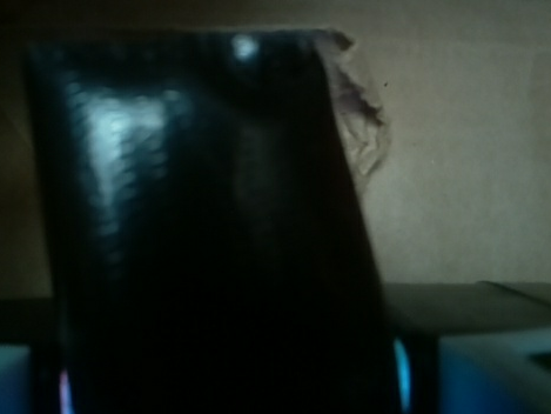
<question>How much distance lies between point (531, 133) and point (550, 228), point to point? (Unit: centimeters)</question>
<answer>1.7 centimeters</answer>
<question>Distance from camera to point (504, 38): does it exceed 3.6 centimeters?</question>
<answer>Yes</answer>
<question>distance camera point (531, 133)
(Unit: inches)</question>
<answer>2.9 inches</answer>
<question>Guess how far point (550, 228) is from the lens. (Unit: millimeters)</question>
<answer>72 millimeters</answer>
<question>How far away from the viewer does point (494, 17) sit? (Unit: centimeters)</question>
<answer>7.3 centimeters</answer>
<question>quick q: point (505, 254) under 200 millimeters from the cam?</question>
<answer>Yes</answer>
